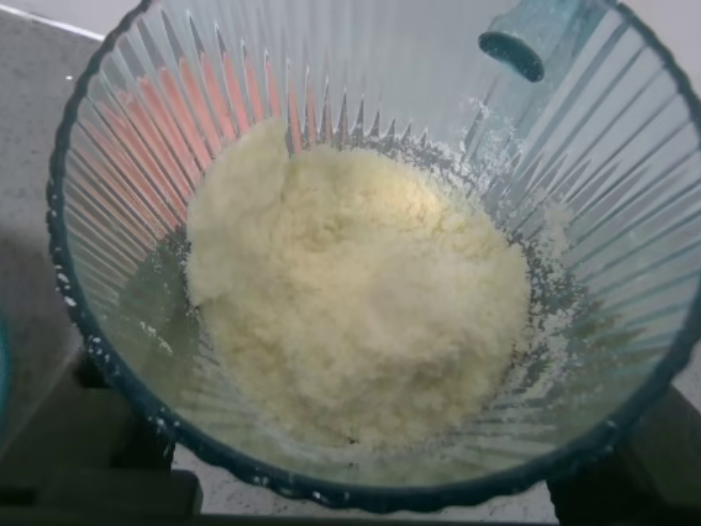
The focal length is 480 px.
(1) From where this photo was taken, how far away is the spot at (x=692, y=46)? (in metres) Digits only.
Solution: 0.346
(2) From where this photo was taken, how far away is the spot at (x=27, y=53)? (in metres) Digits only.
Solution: 0.335
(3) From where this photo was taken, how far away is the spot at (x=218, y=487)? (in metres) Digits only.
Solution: 0.292
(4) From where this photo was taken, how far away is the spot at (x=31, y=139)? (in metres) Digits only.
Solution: 0.316
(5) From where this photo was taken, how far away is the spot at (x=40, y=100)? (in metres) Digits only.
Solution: 0.328
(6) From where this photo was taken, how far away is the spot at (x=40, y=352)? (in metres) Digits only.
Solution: 0.278
